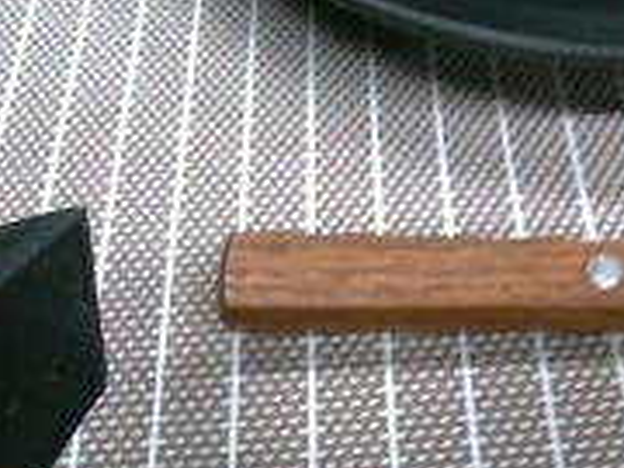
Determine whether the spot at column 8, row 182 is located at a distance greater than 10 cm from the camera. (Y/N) Y
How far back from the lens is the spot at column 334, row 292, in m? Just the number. 0.121
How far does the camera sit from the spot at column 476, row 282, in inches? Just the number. 4.7
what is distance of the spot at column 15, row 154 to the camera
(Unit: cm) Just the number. 15.8
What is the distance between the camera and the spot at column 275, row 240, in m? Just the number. 0.126
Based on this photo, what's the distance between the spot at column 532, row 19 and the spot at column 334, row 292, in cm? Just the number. 6.3
